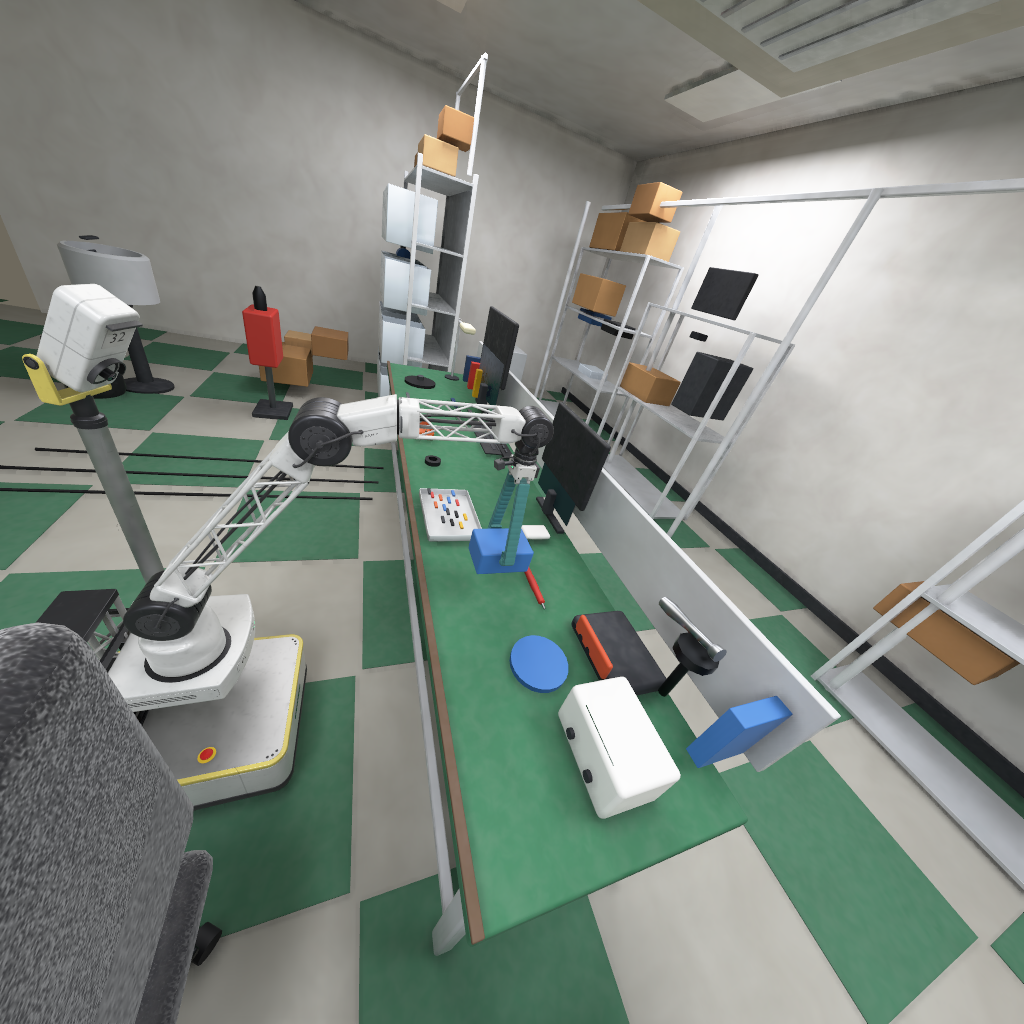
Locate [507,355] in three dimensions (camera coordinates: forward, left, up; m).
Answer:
(2.431, 0.030, 1.038)

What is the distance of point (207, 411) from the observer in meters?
3.462

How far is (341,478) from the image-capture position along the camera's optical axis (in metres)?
3.094

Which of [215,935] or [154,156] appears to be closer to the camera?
[215,935]

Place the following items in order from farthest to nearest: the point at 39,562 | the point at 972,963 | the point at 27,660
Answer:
the point at 39,562 > the point at 972,963 > the point at 27,660

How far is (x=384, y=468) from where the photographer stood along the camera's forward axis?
132.70 inches

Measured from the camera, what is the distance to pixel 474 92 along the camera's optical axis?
439.3 cm

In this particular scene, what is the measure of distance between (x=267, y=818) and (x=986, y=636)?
327.6 cm

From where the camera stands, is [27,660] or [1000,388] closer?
[27,660]

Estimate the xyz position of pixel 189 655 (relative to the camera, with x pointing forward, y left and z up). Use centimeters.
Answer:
(105.7, 93.0, -41.4)

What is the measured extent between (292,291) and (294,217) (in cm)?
83.8

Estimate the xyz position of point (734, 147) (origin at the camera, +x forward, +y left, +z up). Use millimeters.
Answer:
(3880, -2354, 3857)

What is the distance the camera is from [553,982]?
3.786 ft

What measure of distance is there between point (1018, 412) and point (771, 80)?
8.618 feet

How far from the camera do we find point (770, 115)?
3.273 meters

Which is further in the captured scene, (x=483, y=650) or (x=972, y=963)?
(x=972, y=963)

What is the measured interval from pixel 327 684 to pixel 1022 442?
4.083 metres

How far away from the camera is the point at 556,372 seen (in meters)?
6.826

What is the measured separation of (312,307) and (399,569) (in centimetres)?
473.9

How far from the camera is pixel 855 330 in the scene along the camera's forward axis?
2.902 meters

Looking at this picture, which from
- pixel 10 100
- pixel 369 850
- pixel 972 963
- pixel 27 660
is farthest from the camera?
pixel 10 100

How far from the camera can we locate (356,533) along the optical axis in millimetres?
2588

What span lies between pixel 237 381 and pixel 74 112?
2865 millimetres
